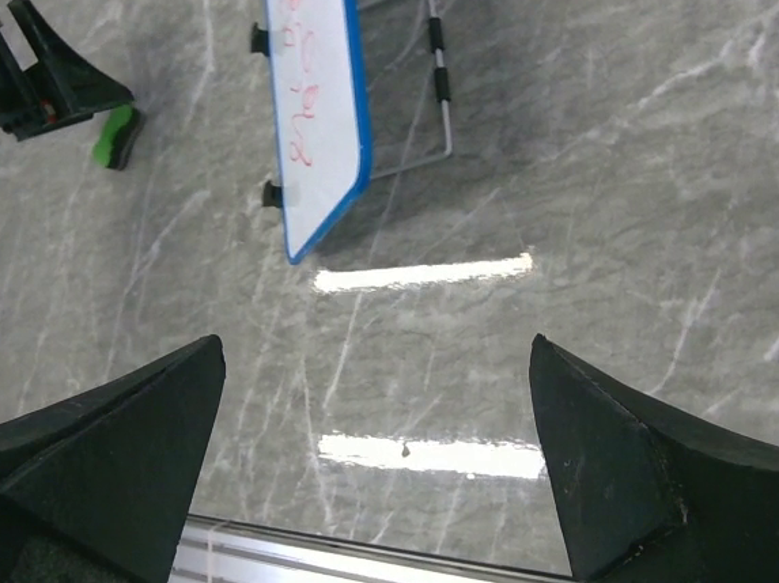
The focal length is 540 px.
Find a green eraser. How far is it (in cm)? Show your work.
Pixel: (124, 127)
Opposite edges: (105, 168), (131, 105)
Size in pixels = √((131 − 105)² + (168 − 105)²) = 68 px
True size ≈ 7.4 cm
Distance from the camera = focal length × true size / size in pixels = 540 × 7.4 / 68 = 58.8 cm
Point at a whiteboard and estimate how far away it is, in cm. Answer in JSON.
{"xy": [317, 61], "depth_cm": 32.6}
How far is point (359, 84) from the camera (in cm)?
26.3
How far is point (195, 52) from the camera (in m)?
0.55
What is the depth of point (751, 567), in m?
0.06
